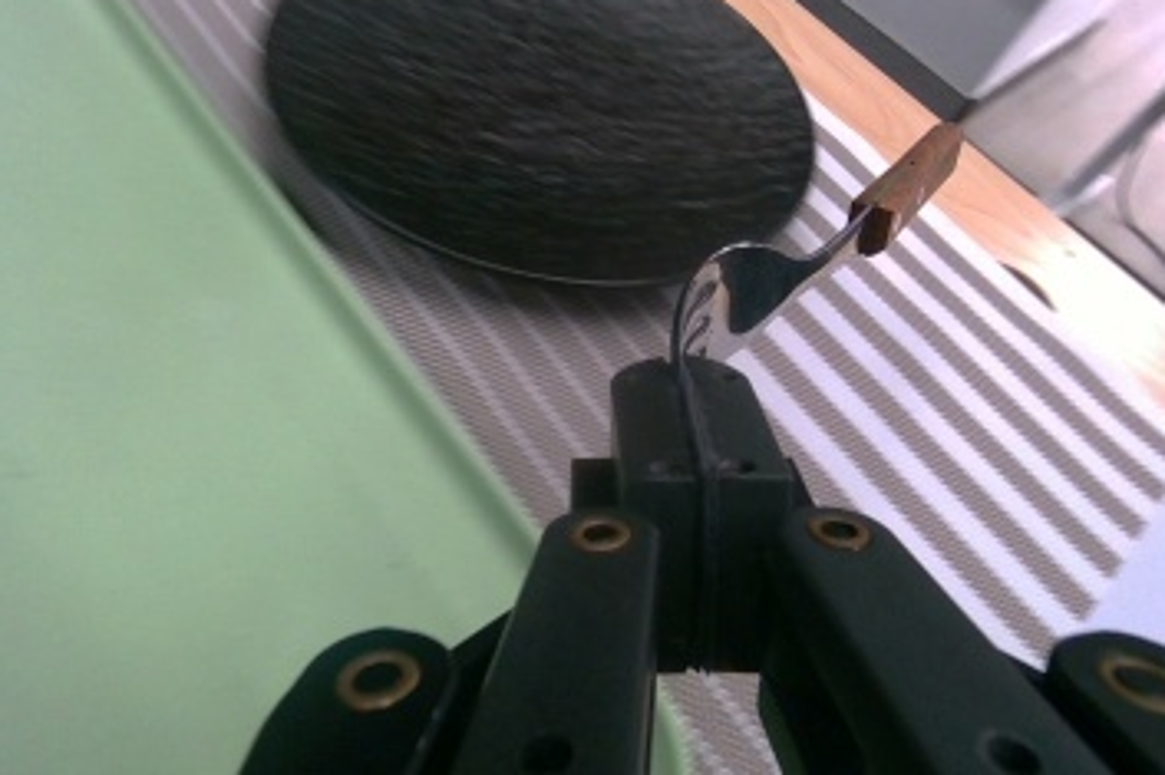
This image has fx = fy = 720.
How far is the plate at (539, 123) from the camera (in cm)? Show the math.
True size ≈ 19.8 cm
Edges: (288, 135), (813, 135)
Size in the image = 813 − 288 = 525 px
Depth = focal length × true size / size in the image = 720 × 19.8 / 525 = 27.2 cm
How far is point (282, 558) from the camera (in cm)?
17.6
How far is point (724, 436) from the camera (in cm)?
9.2
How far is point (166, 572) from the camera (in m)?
0.169
